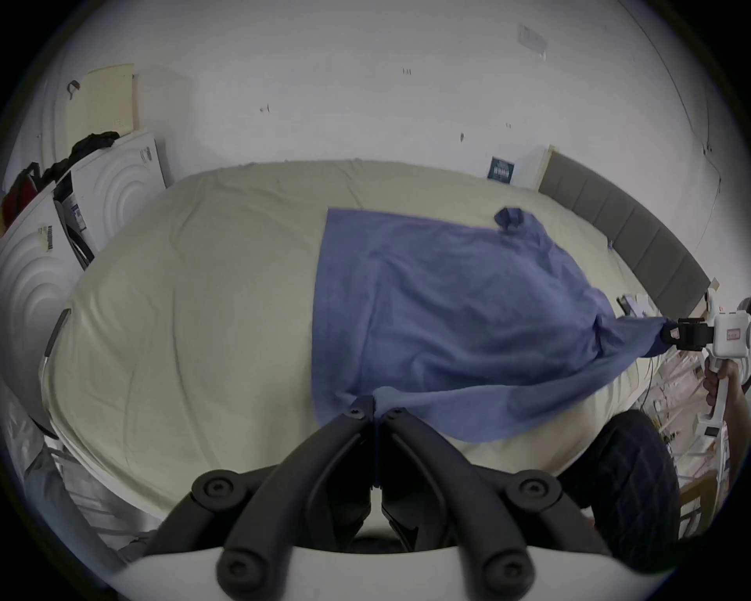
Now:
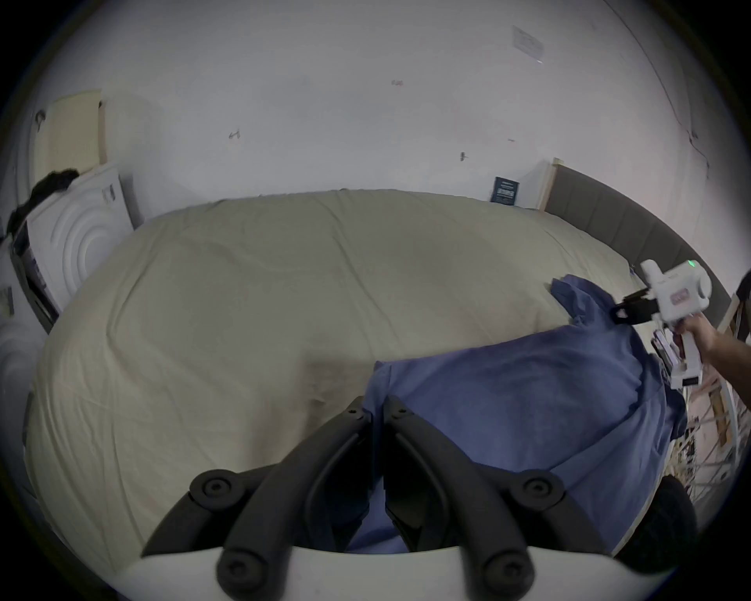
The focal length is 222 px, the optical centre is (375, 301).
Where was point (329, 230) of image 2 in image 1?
[346, 182]
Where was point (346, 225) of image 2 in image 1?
[358, 181]
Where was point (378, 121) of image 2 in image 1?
[389, 104]
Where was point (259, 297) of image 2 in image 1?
[301, 212]
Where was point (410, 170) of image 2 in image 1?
[415, 146]
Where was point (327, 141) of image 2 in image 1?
[345, 118]
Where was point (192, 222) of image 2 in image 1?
[235, 175]
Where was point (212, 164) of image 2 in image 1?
[244, 133]
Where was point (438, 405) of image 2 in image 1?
[403, 259]
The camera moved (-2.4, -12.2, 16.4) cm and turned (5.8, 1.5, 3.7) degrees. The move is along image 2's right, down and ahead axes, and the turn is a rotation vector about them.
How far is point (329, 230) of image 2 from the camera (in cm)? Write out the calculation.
In image 1: (346, 182)
Lens distortion: too large to triangulate
Depth by eye ≈ 41.1 cm
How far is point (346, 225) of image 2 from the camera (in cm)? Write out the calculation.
In image 1: (358, 181)
Lens distortion: too large to triangulate
Depth by eye ≈ 43.3 cm
